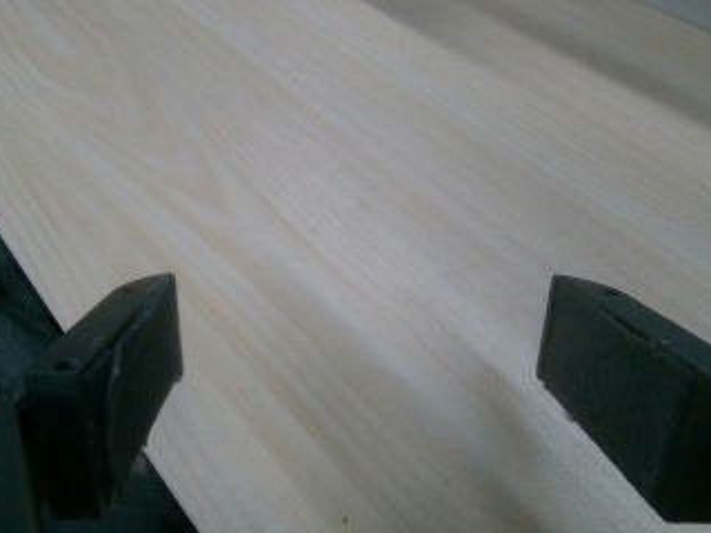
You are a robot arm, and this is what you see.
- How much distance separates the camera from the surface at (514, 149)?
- approx. 15.9 cm
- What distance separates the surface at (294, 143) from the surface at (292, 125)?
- approx. 0.8 cm
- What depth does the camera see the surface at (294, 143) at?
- approx. 16.6 cm
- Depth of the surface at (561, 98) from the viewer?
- approx. 16.6 cm
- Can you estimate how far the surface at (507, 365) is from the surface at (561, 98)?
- approx. 9.3 cm
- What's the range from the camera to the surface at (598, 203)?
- approx. 14.9 cm
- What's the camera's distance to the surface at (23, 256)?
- approx. 15.4 cm
